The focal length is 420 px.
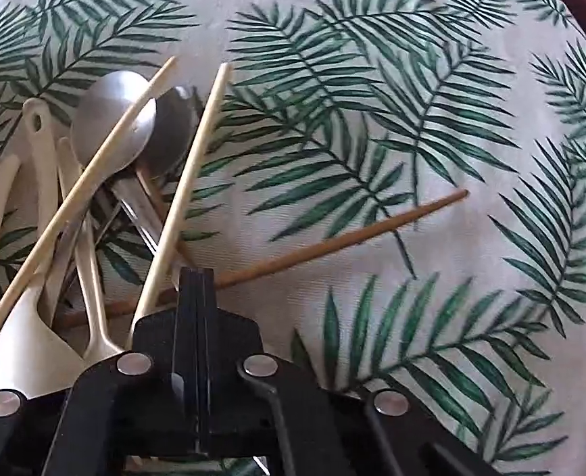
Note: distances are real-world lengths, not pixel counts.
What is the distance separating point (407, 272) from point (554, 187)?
0.109 meters

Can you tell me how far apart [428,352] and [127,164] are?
147 mm

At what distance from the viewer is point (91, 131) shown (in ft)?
0.558

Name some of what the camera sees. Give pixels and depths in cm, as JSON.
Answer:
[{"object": "brown chopstick", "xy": [368, 230], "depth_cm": 17.7}, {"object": "metal spoon", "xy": [111, 122], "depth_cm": 16.9}]

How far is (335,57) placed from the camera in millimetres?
220

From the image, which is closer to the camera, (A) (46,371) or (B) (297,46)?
(A) (46,371)

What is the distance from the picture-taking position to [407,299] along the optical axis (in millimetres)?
165

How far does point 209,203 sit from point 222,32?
0.116 m

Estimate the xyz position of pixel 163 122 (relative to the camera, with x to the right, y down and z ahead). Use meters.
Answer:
(-0.057, -0.051, 0.173)

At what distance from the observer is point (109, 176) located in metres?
0.164

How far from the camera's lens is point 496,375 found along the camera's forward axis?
15.5 centimetres

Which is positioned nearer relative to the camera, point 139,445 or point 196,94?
point 139,445

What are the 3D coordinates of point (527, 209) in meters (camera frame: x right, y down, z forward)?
(0.122, -0.010, 0.190)

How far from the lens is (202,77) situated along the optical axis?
204 millimetres

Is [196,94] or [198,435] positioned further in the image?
[196,94]

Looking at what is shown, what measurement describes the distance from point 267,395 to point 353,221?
11.0 centimetres

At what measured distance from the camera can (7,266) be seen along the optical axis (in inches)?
5.90

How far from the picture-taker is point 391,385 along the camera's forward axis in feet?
0.494
